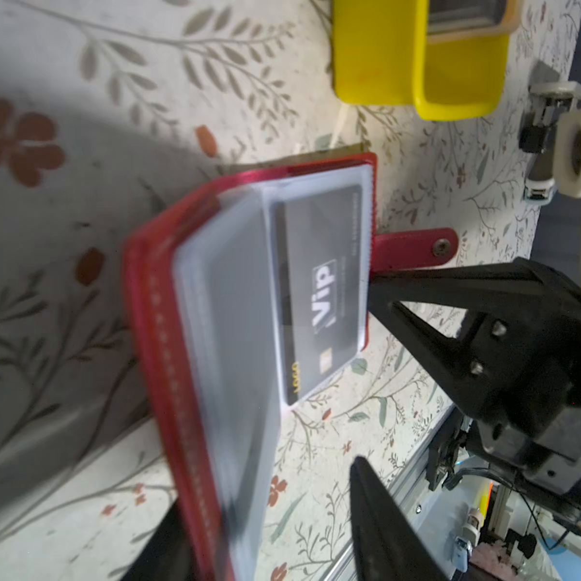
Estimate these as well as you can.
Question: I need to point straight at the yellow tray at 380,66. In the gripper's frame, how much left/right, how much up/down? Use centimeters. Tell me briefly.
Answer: Shift 3.5 cm to the right and 10.2 cm up.

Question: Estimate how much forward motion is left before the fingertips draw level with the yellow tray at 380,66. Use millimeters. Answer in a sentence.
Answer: The axial distance from the jaws to the yellow tray at 380,66 is 73 mm.

